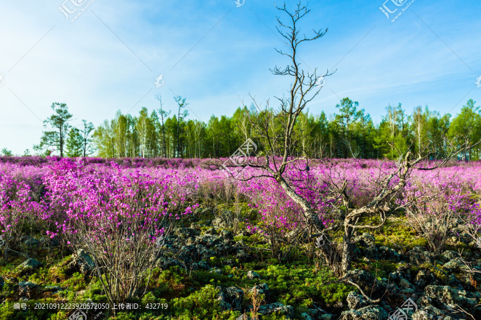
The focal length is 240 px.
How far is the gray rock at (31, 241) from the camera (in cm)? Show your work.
Endpoints: (24, 240), (38, 244)
True span ≈ 30.8 cm
Span in the image = √((38 − 24)² + (244 − 240)²) = 15 px
Depth = focal length × true span / span in the image = 240 × 30.8 / 15 = 492.8 cm
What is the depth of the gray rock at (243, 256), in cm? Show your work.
Endpoints: (235, 256), (250, 256)
True span ≈ 28.5 cm
Span in the image = 250 − 235 = 15 px
Depth = focal length × true span / span in the image = 240 × 28.5 / 15 = 456.0 cm
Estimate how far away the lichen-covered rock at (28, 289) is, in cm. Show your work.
Endpoints: (18, 285), (38, 285)
True span ≈ 27.5 cm
Span in the image = 38 − 18 = 20 px
Depth = focal length × true span / span in the image = 240 × 27.5 / 20 = 330.0 cm
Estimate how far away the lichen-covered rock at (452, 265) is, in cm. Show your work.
Endpoints: (443, 265), (464, 265)
True span ≈ 38.1 cm
Span in the image = 464 − 443 = 21 px
Depth = focal length × true span / span in the image = 240 × 38.1 / 21 = 435.4 cm
